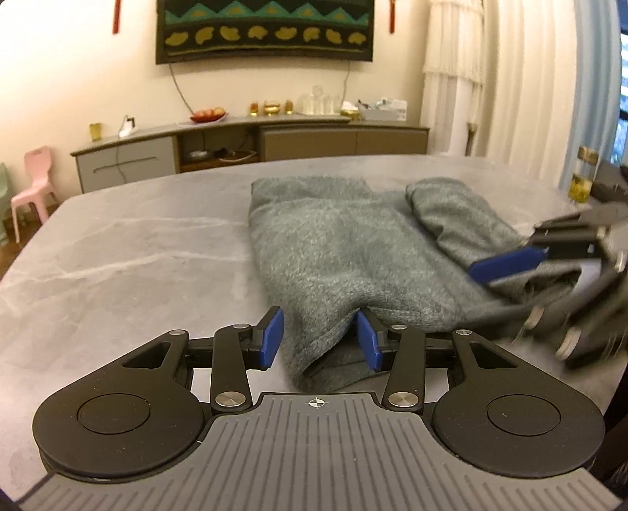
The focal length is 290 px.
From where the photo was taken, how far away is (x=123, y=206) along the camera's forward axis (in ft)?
1.419

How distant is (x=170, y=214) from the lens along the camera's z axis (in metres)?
0.400

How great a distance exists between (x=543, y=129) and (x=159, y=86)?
2.484 metres

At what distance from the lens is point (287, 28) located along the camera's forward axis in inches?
57.75

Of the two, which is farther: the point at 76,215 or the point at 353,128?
the point at 353,128

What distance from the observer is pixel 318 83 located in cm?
180.6

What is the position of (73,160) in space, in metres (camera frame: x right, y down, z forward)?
(-1.752, -0.622, 1.482)

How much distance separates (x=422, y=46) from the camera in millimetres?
1823

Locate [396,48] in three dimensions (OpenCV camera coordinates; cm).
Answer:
(60.8, -150.9, 179.3)

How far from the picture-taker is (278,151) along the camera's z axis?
162.8cm

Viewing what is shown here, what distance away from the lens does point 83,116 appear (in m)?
1.374

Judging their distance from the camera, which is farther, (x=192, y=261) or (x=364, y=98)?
(x=364, y=98)

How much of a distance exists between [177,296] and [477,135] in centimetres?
225.4

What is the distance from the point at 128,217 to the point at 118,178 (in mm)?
1422

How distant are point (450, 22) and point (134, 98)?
2.267 metres

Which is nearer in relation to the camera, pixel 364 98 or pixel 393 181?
pixel 393 181

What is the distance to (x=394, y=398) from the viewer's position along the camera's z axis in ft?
0.209

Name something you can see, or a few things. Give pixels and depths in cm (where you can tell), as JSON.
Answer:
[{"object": "pink chair", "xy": [37, 182]}, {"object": "grey-green fleece garment", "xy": [334, 244]}, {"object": "curtains", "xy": [492, 76], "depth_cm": 156.3}, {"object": "grey marble table", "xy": [117, 256], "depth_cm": 30.0}, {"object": "long sideboard", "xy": [251, 145], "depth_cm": 173.8}]
